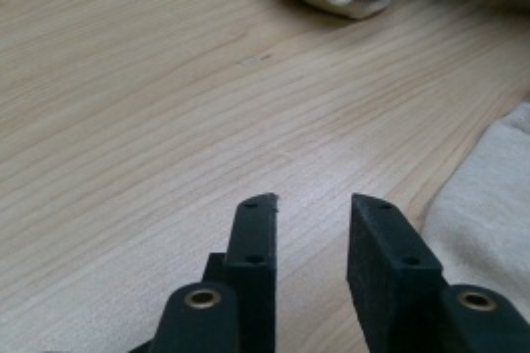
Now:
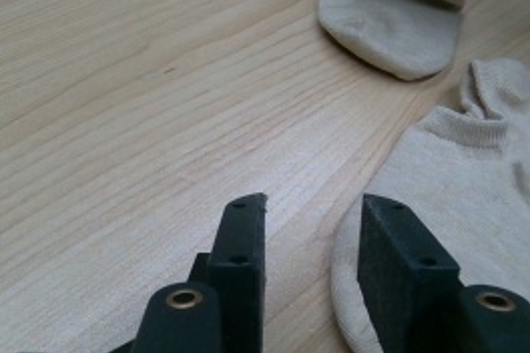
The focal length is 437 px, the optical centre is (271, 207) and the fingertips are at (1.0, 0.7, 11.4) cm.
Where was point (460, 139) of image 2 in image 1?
out of view
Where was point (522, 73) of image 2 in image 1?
out of view
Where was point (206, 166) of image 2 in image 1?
[302, 145]
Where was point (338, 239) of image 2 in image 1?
[428, 219]
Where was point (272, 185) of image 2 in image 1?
[363, 166]
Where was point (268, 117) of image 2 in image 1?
[359, 104]
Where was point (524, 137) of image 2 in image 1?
out of view
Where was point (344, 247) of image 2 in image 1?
[434, 226]
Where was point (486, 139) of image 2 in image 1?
out of view
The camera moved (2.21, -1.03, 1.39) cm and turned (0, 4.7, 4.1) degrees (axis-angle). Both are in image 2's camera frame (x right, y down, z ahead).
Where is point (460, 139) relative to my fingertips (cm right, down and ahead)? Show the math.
Same point in image 1: out of view, so can't triangulate
Depth: about 18.5 cm
Right of the camera = (x - centre x) * depth / focal length = (460 - 271) * 18.5 / 437 = 8.0 cm
Down from the camera = (y - centre y) * depth / focal length = (139 - 207) * 18.5 / 437 = -2.9 cm
Offset = (right, down, depth) - fingertips = (8.0, -2.9, 18.5) - (1.0, 0.7, 11.4) = (7.0, -3.6, 7.1) cm
Between the fingers? no
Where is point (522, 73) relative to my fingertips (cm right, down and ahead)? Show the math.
Same point in image 1: out of view, so can't triangulate
Depth: about 20.2 cm
Right of the camera = (x - centre x) * depth / focal length = (522 - 271) * 20.2 / 437 = 11.6 cm
Down from the camera = (y - centre y) * depth / focal length = (73 - 207) * 20.2 / 437 = -6.2 cm
Offset = (right, down, depth) - fingertips = (11.6, -6.2, 20.2) - (1.0, 0.7, 11.4) = (10.6, -6.9, 8.8) cm
Between the fingers? no
